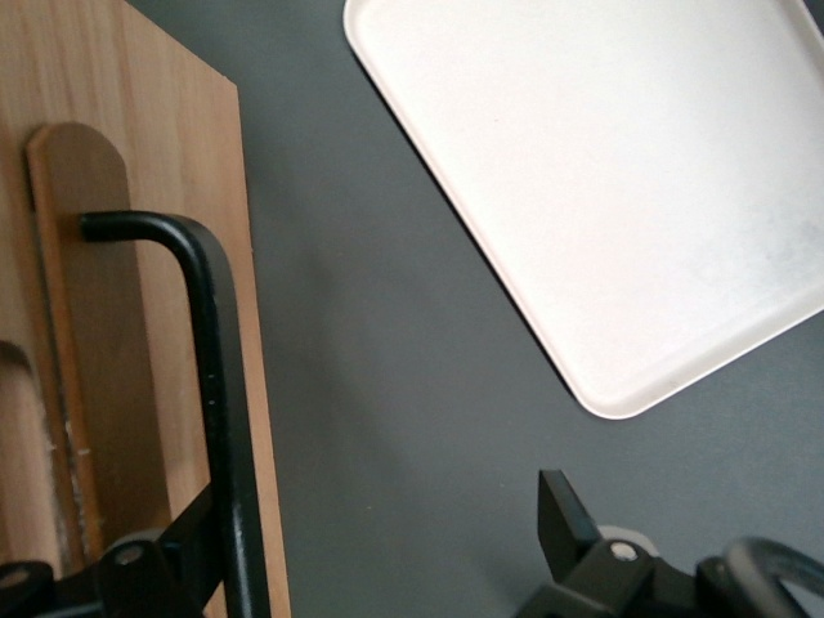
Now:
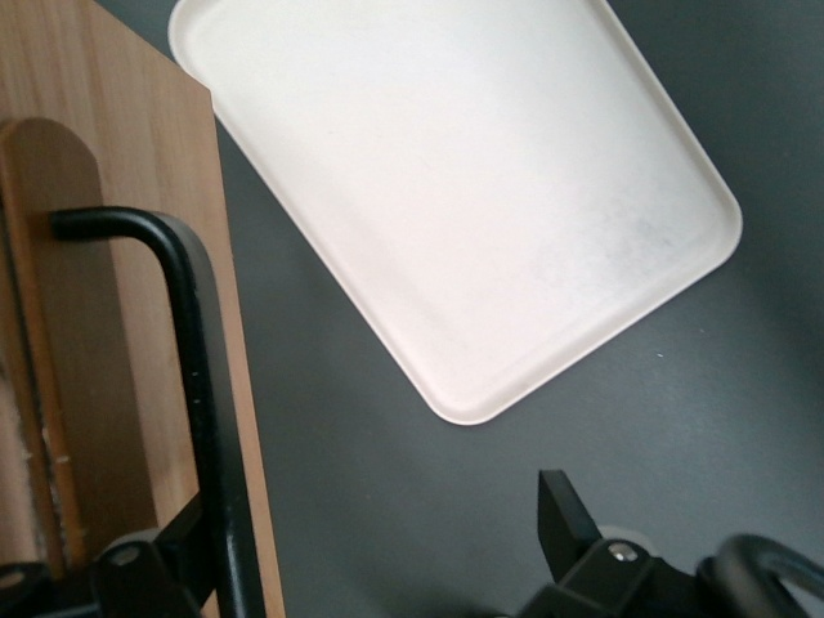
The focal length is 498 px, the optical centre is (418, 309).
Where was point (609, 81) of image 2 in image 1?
[789, 80]
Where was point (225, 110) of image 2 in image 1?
[394, 93]
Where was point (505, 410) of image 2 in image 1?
[650, 406]
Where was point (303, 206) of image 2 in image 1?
[464, 193]
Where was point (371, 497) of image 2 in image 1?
[506, 486]
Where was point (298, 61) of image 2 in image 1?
[471, 47]
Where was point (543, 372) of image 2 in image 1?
[693, 371]
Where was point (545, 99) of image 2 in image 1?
[719, 97]
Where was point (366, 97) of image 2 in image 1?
[537, 86]
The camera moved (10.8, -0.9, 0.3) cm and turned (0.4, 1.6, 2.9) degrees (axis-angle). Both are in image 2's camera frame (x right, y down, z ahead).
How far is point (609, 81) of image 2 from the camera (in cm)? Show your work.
Match in image 1: (789, 80)
Lens distortion: small
Without the rotation = (789, 80) rotated by (-0.4, -1.6, -2.9) degrees = (755, 71)
Disparity in x = 755 - 609 = 146 px
Pixels from centre = 755 - 418 = 337 px
Depth = (focal length × move right - pixels from centre × move ahead) / disparity = (498 × 10.8 - 337 × 0.3) / 146 = (5378.4 - 101.1) / 146 = 5277.3 / 146 = 36.1 cm
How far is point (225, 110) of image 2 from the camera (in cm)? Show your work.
Match in image 1: (394, 93)
Lens distortion: small
Without the rotation = (394, 93) rotated by (-0.4, -1.6, -2.9) degrees = (369, 99)
Disparity in x = 369 - 225 = 144 px
Pixels from centre = 369 - 418 = -49 px
Depth = (focal length × move right - pixels from centre × move ahead) / disparity = (498 × 10.8 - (-49) × 0.3) / 144 = (5378.4 - (-14.7)) / 144 = 5393.1 / 144 = 37.5 cm
